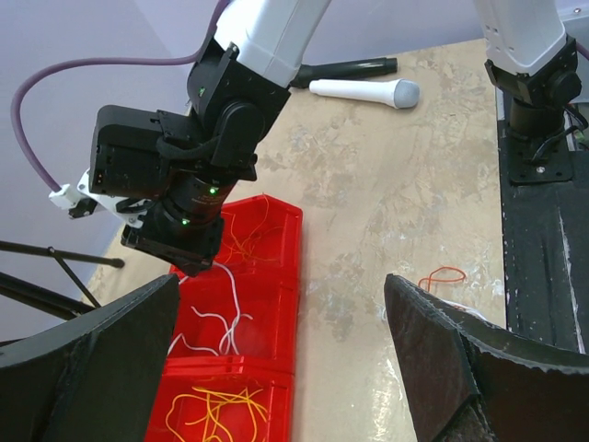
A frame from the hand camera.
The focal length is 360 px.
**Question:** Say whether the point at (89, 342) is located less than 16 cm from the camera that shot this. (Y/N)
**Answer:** Y

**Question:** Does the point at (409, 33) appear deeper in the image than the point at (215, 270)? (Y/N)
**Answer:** Y

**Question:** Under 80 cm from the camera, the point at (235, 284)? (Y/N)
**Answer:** Y

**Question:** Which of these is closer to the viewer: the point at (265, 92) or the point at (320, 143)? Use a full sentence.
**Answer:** Of the point at (320, 143) and the point at (265, 92), the one nearer the lens is the point at (265, 92).

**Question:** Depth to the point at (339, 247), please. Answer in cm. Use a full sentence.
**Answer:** The distance from the camera to the point at (339, 247) is 53 cm.

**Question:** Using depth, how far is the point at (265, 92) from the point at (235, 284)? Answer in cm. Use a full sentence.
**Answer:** The distance of the point at (265, 92) from the point at (235, 284) is about 27 cm.

